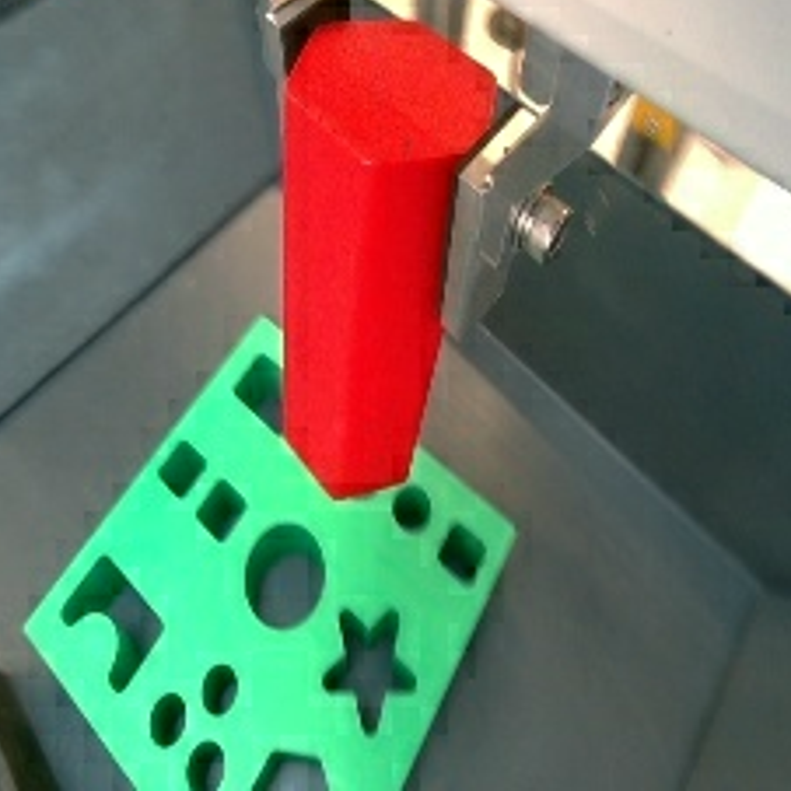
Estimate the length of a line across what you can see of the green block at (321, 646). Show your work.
Actual size: about 23.0 cm
Edges: (126, 494), (427, 729)
Size in pixels = sqrt((427 - 126)^2 + (729 - 494)^2) = 382 px
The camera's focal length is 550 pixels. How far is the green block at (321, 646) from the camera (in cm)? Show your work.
Depth = focal length * actual size / size in pixels = 550 * 23.0 / 382 = 33.1 cm
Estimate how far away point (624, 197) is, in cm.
34.6
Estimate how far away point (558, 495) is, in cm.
43.2
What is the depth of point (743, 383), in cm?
34.4
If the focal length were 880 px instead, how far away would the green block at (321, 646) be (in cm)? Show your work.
Depth = focal length * actual size / size in pixels = 880 * 23.0 / 382 = 53.0 cm
